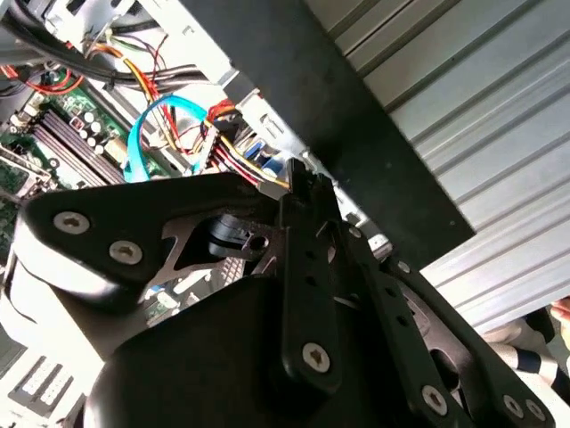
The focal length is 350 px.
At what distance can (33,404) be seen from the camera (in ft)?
1.18

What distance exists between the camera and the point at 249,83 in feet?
0.49

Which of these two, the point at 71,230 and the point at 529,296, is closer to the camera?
the point at 71,230

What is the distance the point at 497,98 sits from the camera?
11.92 inches

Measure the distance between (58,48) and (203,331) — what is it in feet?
0.82

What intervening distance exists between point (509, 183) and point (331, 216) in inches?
11.36

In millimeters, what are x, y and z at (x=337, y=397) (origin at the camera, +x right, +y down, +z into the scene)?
(10, 35, 67)

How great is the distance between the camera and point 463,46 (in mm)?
286

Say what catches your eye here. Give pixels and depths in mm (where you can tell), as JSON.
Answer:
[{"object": "light-blue cable", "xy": [134, 140]}, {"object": "ribbed table", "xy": [481, 98], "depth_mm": 304}]

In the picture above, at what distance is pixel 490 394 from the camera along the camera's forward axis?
0.272 feet

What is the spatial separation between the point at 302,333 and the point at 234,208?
0.158 ft

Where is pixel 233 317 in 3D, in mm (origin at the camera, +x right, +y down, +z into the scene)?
(-10, 22, 73)

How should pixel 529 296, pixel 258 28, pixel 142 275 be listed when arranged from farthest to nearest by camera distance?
pixel 529 296 → pixel 258 28 → pixel 142 275

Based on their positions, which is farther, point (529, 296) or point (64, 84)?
point (529, 296)

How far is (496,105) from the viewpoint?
0.30 metres

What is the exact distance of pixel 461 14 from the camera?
0.903ft

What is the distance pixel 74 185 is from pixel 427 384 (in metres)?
0.37

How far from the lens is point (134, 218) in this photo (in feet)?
0.26
